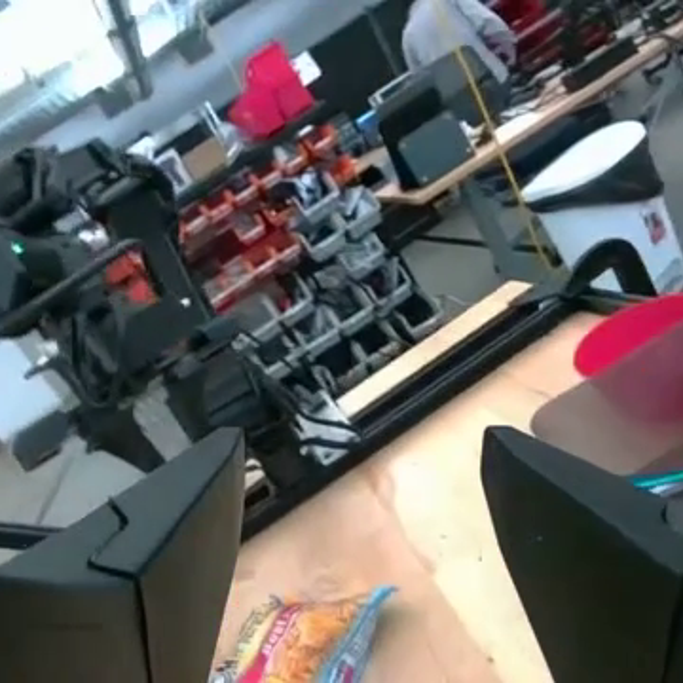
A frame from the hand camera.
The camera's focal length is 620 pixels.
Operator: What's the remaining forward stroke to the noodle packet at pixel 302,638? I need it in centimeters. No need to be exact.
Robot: The noodle packet at pixel 302,638 is 22 cm ahead.
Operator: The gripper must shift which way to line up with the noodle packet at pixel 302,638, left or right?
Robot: That's left.
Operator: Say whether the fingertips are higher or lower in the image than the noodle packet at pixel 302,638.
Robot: In the image, the fingertips appear higher than the noodle packet at pixel 302,638.
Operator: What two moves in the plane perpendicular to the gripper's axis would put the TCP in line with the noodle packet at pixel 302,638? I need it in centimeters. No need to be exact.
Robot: It's 1 cm to the left and 27 cm down in the gripper's frame.
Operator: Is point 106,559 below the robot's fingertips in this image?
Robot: Yes.
